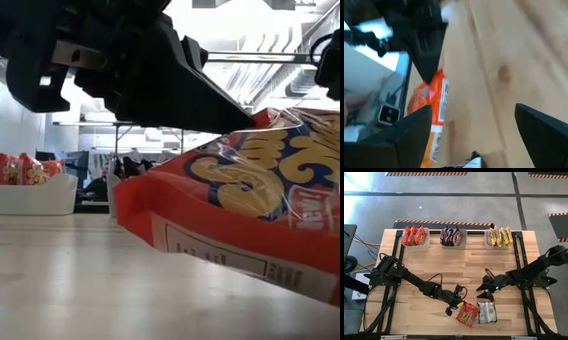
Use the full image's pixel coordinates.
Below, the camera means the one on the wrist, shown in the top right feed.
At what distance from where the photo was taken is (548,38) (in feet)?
0.662

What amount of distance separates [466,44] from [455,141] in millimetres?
198

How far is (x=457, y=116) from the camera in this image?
0.248 metres

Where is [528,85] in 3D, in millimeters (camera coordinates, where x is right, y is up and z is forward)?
(93, -2, 191)

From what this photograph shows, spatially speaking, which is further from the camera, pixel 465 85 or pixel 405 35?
pixel 465 85

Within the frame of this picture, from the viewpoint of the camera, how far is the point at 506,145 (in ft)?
0.574

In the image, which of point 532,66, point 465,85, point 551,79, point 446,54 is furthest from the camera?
point 446,54

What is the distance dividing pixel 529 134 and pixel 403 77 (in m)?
0.426

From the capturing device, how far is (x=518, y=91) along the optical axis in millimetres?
196

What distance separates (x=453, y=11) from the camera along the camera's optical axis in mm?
451

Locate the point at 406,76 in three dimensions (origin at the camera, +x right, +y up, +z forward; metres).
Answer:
(-0.148, 0.023, 0.456)

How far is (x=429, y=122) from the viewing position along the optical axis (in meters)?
0.096

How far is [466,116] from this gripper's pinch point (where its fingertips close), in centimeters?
13.1

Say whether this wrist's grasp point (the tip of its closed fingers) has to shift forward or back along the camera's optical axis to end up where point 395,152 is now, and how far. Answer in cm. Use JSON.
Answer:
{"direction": "back", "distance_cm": 5.1}

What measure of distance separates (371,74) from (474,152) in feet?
11.760

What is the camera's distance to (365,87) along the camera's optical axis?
11.575ft

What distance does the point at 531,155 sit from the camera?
8.3 cm

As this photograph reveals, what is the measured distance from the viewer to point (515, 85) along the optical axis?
0.667 feet

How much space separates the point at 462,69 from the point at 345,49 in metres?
3.181

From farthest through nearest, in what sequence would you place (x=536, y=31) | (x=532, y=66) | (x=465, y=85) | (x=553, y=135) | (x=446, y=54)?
(x=446, y=54) → (x=465, y=85) → (x=536, y=31) → (x=532, y=66) → (x=553, y=135)

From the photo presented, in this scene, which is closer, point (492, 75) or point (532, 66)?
point (532, 66)

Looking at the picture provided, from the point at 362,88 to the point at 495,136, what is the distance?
13.152ft

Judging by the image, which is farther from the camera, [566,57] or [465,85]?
[465,85]

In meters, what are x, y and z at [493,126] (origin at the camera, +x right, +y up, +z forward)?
(0.050, -0.056, 0.197)

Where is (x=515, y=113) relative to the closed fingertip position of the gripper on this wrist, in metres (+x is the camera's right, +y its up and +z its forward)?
(0.027, -0.001, -0.007)

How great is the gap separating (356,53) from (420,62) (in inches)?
126.35

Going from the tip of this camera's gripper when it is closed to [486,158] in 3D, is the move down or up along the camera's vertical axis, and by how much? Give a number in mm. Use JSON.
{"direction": "down", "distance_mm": 73}
